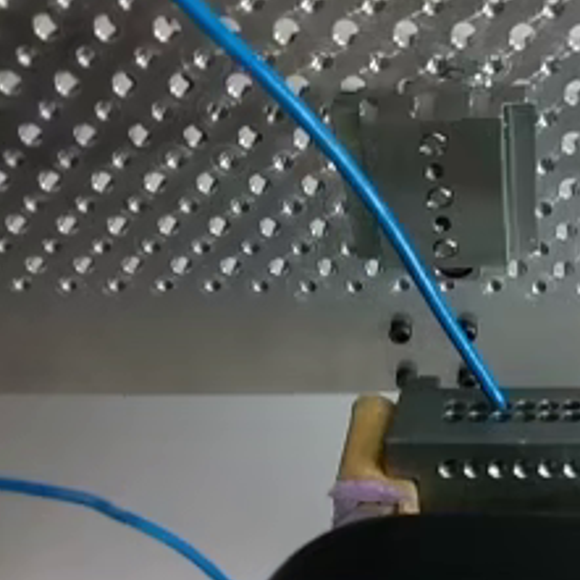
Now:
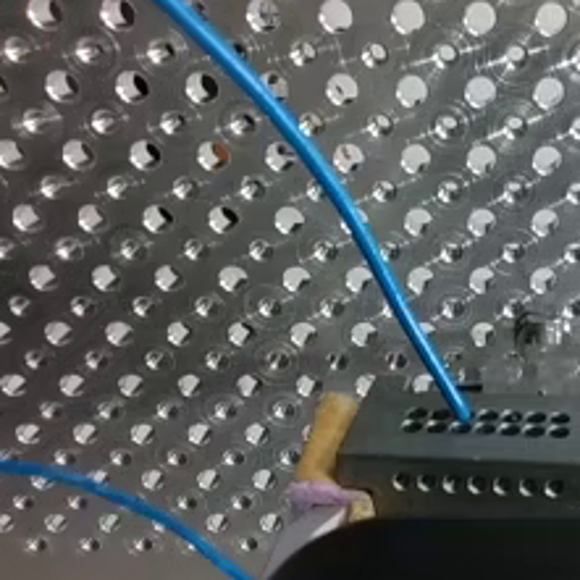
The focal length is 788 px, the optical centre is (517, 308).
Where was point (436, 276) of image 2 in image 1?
[362, 30]
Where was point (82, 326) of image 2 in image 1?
[31, 76]
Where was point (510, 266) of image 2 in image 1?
[431, 19]
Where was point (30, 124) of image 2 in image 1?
out of view
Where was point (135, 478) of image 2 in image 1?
[101, 224]
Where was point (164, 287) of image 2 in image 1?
[102, 37]
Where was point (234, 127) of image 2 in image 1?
out of view
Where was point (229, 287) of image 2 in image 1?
[164, 38]
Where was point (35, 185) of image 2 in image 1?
out of view
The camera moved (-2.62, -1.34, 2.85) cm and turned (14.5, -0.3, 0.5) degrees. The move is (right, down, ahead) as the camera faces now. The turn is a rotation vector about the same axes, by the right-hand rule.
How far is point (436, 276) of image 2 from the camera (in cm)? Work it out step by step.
Match in image 1: (362, 30)
Lens distortion: small
With the camera's turn undone = (362, 30) rotated by (-14.5, 0.3, -0.5) degrees = (373, 241)
Parallax in x = 373 - 436 = -63 px
Pixels from centre = 373 - 517 = -144 px
Depth = (focal length * move right - pixels from centre * move ahead) / parallax = (788 * (-2.62) - (-144) * 2.85) / (-63) = (-2064.56 - (-410.4)) / (-63) = -1654.16 / (-63) = 26.3 cm
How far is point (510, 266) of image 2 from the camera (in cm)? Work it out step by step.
Match in image 1: (431, 19)
Lens distortion: small
With the camera's turn undone = (431, 19) rotated by (-14.5, 0.3, -0.5) degrees = (438, 231)
Parallax in x = 438 - 510 = -72 px
Pixels from centre = 438 - 517 = -79 px
Depth = (focal length * move right - pixels from centre * move ahead) / parallax = (788 * (-2.62) - (-79) * 2.85) / (-72) = (-2064.56 - (-225.15)) / (-72) = -1839.41 / (-72) = 25.5 cm
